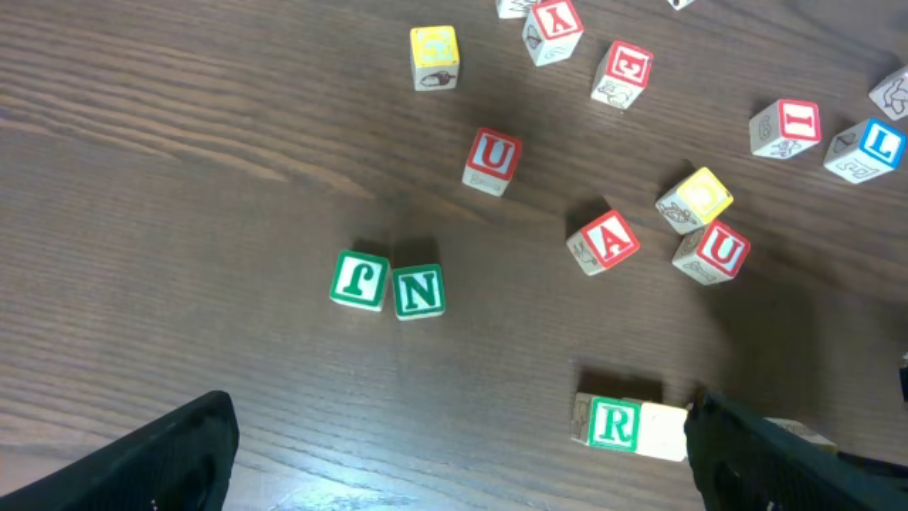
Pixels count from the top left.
To grab the green-faced cube at x=361, y=271 from the side while staying clear of the green-edged cube at x=606, y=418, approach from its right or left side, camera's view? Answer in JSON.
Answer:
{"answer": "left"}
Reading the picture like a line of English text, which of the yellow-topped cube at x=433, y=50 or the green-edged cube at x=606, y=418 would you reach first? Answer in JSON.
Answer:
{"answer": "the yellow-topped cube"}
